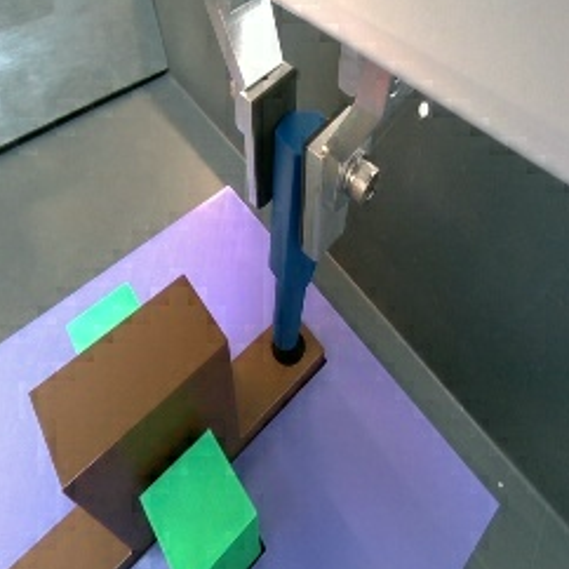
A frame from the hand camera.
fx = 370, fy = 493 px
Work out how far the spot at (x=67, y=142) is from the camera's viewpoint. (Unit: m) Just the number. 0.387
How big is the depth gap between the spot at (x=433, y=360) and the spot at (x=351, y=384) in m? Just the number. 0.064
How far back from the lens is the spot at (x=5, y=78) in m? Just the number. 0.375
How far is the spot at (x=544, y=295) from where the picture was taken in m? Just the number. 0.212
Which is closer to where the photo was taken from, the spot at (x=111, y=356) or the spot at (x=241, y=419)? spot at (x=111, y=356)
